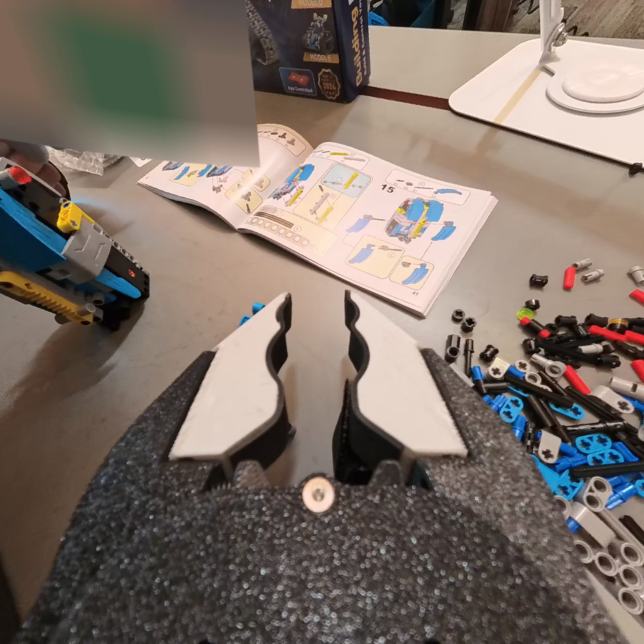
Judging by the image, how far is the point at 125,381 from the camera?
0.201 metres

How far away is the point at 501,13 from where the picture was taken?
1.415 meters

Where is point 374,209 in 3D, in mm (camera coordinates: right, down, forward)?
(45, -97, 232)

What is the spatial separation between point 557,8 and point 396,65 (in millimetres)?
163

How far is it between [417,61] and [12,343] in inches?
21.26

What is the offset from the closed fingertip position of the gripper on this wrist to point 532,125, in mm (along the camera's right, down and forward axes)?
(193, -164, 94)

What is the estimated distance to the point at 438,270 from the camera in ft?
0.639

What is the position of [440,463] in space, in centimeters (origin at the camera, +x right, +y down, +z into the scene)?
(2.7, 3.2, 6.0)

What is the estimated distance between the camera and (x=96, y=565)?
0.046 m

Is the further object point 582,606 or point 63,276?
point 63,276

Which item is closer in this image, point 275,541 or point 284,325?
point 275,541

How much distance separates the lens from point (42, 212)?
16.2 cm

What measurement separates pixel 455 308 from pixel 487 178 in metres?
0.135

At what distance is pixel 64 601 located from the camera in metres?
0.042

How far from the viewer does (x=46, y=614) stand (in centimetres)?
4.1

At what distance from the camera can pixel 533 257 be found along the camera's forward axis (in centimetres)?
19.0

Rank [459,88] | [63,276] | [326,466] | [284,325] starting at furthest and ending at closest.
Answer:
[459,88]
[63,276]
[326,466]
[284,325]

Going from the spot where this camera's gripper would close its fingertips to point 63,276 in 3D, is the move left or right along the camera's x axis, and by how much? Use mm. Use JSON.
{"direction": "left", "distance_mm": 170}

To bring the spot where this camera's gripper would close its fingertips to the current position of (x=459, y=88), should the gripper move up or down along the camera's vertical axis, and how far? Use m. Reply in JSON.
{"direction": "up", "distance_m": 0.239}

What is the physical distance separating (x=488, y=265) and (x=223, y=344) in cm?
18.8

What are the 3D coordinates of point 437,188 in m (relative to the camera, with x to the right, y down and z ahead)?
(0.099, -0.115, 0.232)

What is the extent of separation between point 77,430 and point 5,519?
0.189 feet

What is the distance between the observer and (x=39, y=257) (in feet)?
0.510

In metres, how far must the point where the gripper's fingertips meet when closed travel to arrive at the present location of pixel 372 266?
0.073

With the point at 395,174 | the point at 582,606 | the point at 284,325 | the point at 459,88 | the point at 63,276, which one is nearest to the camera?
the point at 582,606

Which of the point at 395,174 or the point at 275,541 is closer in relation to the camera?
the point at 275,541
